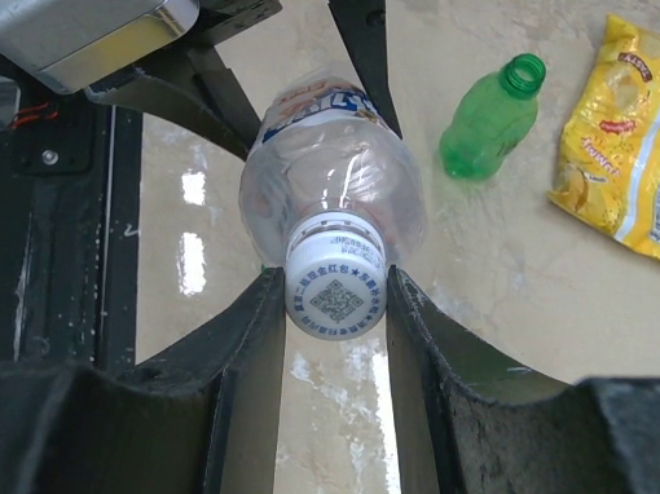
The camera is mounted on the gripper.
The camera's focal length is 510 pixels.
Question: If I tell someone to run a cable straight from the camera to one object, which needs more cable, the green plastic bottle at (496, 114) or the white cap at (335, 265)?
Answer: the green plastic bottle

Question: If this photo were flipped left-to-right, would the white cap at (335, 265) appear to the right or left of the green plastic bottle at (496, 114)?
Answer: right

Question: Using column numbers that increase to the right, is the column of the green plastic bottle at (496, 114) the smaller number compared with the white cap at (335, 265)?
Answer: no

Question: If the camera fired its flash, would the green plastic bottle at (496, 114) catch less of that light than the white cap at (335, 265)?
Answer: yes

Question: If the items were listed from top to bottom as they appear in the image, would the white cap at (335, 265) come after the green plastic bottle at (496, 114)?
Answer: yes

